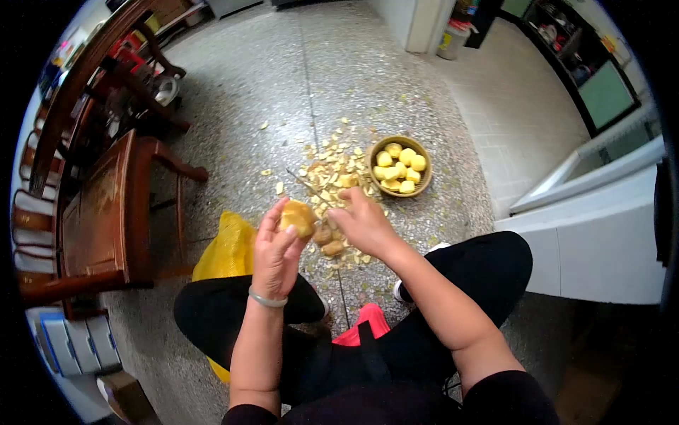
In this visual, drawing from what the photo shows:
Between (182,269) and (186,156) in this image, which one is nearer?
(182,269)

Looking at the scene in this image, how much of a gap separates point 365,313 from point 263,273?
45.3 cm

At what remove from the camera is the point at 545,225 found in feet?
1.283

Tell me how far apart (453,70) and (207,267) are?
138.4 centimetres

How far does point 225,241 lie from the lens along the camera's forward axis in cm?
60.2

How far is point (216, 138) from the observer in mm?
794

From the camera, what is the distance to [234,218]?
25.67 inches

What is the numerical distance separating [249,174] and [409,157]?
58.0cm

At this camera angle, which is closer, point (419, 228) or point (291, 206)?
point (291, 206)

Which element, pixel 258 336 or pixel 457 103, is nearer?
pixel 258 336

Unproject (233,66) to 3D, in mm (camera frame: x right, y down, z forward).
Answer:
(-577, -777, 852)

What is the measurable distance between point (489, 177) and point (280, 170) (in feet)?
2.691

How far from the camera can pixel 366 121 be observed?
2.523 feet

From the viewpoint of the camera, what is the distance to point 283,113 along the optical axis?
2.610ft

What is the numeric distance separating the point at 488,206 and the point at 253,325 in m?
0.842

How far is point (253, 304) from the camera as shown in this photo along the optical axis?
0.274m

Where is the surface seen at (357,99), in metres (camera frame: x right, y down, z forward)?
(0.064, -0.457, 0.791)

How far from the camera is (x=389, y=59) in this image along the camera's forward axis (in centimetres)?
83.5

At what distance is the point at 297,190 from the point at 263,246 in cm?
46.4

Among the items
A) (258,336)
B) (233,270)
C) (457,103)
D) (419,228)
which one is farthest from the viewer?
(457,103)

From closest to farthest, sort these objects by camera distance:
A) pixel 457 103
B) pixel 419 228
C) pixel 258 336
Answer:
pixel 258 336 < pixel 419 228 < pixel 457 103

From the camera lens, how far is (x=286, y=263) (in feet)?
0.987

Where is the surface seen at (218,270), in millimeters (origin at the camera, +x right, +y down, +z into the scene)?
(-374, 175, 564)
